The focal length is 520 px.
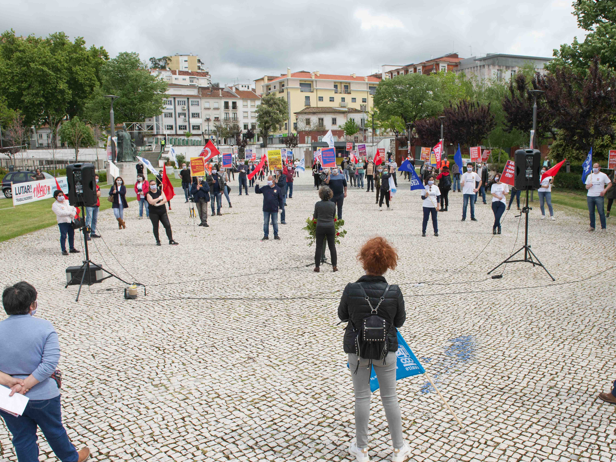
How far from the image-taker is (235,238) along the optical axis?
15417 mm

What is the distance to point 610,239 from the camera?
13587 millimetres

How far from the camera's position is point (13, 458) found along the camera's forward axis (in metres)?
4.43

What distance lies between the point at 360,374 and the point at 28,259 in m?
11.6

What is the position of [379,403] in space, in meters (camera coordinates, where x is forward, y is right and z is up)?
(5.15, 0.71, -1.71)

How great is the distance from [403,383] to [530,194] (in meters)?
21.4

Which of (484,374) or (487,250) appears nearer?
(484,374)

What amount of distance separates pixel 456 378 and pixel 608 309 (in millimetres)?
3870

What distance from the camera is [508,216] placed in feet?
59.8

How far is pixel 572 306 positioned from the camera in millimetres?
8129

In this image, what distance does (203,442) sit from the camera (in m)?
4.52

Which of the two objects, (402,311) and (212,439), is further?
(212,439)

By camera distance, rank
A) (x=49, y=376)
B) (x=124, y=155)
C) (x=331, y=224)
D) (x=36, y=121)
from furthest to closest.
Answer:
1. (x=36, y=121)
2. (x=124, y=155)
3. (x=331, y=224)
4. (x=49, y=376)

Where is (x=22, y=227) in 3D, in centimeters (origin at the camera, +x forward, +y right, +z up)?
(1890, -995, 13)

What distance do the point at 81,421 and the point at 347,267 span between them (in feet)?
22.7

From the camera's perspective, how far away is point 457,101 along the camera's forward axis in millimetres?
47274

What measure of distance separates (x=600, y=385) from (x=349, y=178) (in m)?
31.8

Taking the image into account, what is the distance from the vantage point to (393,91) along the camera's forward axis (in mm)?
66518

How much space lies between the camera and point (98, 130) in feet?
243

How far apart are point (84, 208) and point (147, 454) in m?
7.25

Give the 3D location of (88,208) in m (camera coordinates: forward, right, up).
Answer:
(15.54, -6.34, 0.65)

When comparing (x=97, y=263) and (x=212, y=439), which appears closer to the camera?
(x=212, y=439)

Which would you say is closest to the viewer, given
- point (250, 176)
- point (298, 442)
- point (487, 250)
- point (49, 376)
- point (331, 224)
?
point (49, 376)
